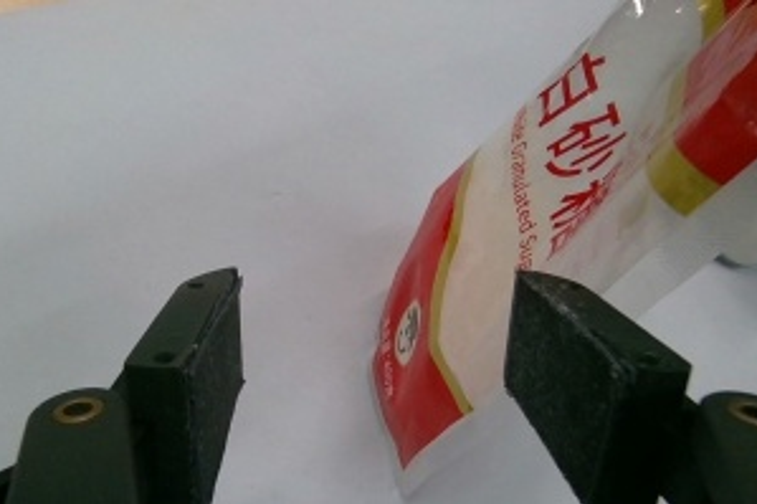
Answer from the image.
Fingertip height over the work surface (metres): 0.096
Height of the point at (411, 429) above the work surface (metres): 0.032
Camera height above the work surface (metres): 0.186
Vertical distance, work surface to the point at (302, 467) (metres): 0.000
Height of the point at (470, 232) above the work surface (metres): 0.070
